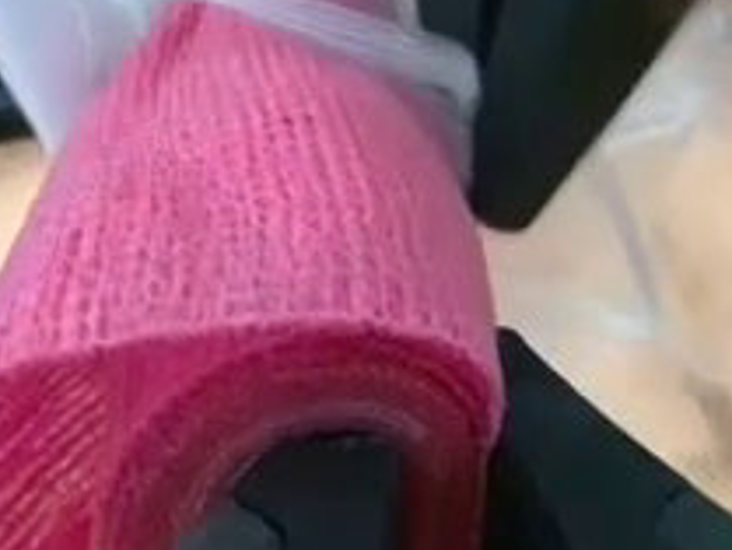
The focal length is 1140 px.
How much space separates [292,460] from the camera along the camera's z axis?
3.08 inches

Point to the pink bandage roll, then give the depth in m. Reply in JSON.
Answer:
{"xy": [215, 313], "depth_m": 0.090}

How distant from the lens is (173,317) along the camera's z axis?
91 mm

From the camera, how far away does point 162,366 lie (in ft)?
0.29

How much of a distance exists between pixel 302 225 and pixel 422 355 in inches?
0.70

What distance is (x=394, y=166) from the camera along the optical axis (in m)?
0.11

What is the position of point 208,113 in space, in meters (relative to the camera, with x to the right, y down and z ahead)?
(-0.017, -0.017, 0.118)

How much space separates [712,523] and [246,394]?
36 millimetres

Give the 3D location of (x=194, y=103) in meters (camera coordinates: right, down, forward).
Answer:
(-0.019, -0.018, 0.120)

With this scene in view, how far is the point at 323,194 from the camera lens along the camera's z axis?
10.3cm

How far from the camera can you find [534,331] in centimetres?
36.1

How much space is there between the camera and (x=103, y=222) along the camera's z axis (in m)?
0.10

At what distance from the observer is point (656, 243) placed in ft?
1.24
